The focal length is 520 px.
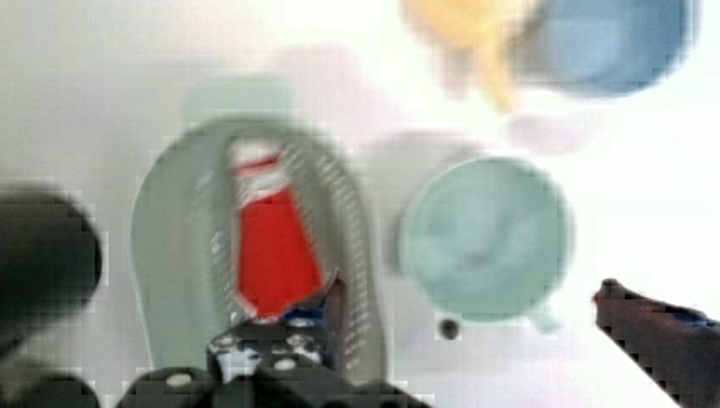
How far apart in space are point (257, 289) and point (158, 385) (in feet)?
1.02

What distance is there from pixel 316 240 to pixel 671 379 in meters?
0.29

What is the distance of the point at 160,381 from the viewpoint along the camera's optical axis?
0.304ft

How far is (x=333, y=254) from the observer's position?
1.330 feet

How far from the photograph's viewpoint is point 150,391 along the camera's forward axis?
90 mm

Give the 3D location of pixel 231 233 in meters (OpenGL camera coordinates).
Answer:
(-0.104, -0.027, -0.400)

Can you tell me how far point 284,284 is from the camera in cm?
39.8

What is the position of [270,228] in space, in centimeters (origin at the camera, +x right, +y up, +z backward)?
(-7.4, -2.3, -40.1)

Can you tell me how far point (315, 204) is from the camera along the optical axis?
0.41 metres

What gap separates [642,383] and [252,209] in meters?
0.35

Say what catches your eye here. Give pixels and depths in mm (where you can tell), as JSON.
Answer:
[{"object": "Ketchup", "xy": [270, 247], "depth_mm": 399}, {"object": "strainer", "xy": [168, 255]}]

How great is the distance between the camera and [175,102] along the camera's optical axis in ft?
1.41

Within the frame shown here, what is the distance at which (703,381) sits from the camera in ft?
0.40

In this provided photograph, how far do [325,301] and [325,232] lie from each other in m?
0.27

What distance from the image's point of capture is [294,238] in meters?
0.40
